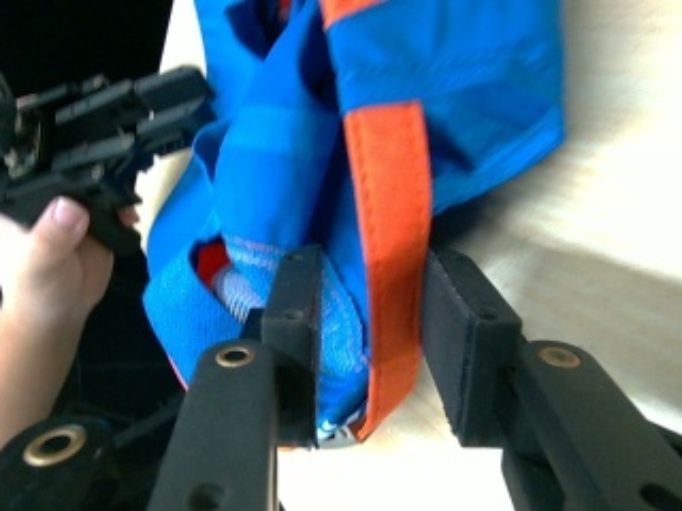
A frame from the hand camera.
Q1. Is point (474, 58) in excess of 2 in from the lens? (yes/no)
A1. Yes.

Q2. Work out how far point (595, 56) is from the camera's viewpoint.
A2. 10.4 cm.

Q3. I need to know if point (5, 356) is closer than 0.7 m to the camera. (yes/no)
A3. Yes.

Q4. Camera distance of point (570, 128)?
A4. 10.8 cm.

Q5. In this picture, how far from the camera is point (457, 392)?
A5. 7.5 cm.

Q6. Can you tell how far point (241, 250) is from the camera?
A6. 14.3 cm.

